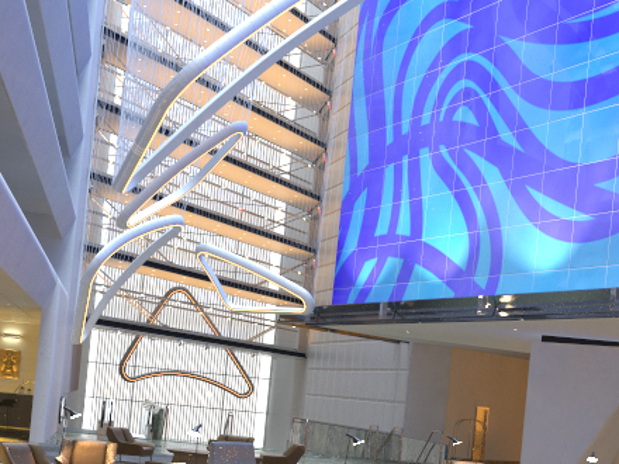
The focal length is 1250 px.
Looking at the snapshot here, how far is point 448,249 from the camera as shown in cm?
3628

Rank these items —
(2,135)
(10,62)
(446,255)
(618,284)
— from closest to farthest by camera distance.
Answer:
(10,62) < (2,135) < (618,284) < (446,255)

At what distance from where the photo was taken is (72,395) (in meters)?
49.9

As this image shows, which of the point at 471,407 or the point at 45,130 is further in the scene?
the point at 471,407

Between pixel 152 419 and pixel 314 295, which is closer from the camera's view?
pixel 152 419

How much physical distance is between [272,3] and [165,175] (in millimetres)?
6660

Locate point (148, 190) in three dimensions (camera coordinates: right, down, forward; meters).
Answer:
(-3.91, -1.01, 30.36)

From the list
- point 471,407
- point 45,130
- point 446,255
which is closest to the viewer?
point 45,130

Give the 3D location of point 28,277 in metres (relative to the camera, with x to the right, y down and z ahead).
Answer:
(-5.66, 0.90, 24.90)

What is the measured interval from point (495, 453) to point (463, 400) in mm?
3771

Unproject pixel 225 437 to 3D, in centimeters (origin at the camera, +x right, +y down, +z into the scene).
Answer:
(-194, 479, 2876)

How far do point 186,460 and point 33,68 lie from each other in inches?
403

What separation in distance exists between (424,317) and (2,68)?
1829 cm

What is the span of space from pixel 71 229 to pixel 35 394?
28.6 feet

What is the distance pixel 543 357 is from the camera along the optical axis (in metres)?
34.7

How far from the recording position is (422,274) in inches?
1470

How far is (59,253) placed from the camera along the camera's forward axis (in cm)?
3866

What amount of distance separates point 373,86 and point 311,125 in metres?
19.1

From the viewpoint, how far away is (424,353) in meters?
47.3

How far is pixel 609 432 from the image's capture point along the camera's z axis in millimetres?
33804

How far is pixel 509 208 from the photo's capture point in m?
33.8

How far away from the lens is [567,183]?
31.8 metres

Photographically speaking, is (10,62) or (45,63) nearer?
(10,62)
